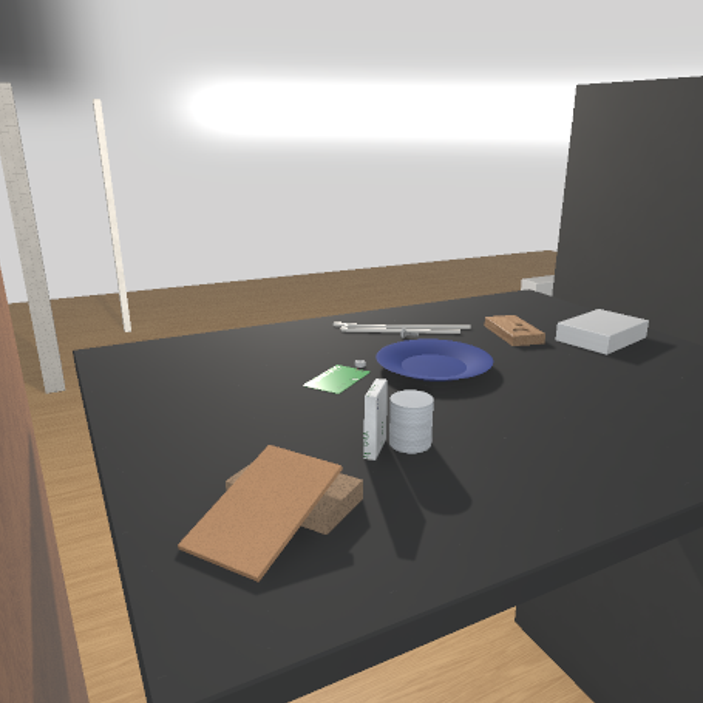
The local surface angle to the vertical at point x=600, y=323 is 90°.
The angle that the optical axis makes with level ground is 20°.
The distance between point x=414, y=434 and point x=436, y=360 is 26.6 cm.
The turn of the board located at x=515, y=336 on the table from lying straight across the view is 78°.
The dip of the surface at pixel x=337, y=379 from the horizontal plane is 0°.
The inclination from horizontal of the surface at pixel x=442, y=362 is 1°.
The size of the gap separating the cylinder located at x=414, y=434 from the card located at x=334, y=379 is 13.0 cm.
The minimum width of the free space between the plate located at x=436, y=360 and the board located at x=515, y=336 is 8.3 cm.
